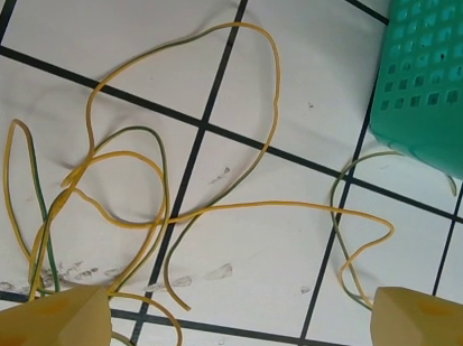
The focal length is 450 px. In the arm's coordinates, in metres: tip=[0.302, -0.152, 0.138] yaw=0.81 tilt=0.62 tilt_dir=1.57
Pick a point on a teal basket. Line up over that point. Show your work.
Teal basket: pixel (462, 50)
Where the gripper would land: (113, 208)
Gap right in the image ≈ 0.140 m
Gap up in the image ≈ 0.072 m
Image right, in the arm's axes = (cos(yaw), sin(yaw)) = (cos(0.81), sin(0.81)) = (0.689, 0.724)
Image up, in the arm's axes = (-sin(yaw), cos(yaw)) = (-0.724, 0.689)
Move = gap right × image right + gap up × image up = 0.140 × (0.689, 0.724) + 0.072 × (-0.724, 0.689) = (0.044, 0.151) m
New position = tip + move = (0.302, -0.152) + (0.044, 0.151) = (0.346, -0.001) m
Distance to move = √(0.044² + 0.151²) = 0.157 m
Already lined up (within 0.02 m)? 0.157 ≥ 0.02, so no
